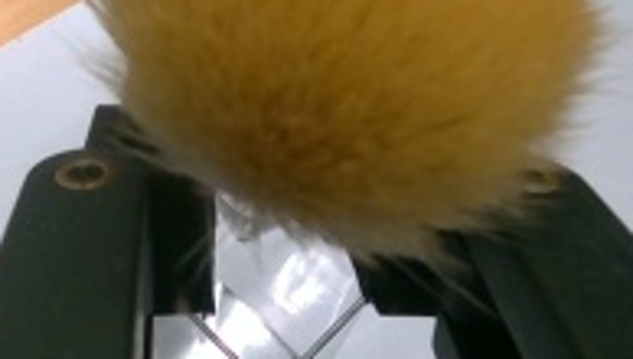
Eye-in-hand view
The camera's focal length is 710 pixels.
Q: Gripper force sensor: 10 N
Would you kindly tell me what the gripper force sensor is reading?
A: The gripper force sensor is reading 10 N.
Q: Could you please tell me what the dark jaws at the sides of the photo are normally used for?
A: Gripping and holding objects
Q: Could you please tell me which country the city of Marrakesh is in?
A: Morocco
Q: what is distance of the spot at 383,148 to the camera
Measure in mm.
A: Roughly 71 mm.
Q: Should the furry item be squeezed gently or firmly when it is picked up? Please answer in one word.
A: Gently
Q: which one is more distant the spot at 109,171 or the point at 256,341
A: The point at 256,341.
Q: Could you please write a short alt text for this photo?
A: A fluffy, yellowish-brown object sits close to the camera between two dark gripper jaws.
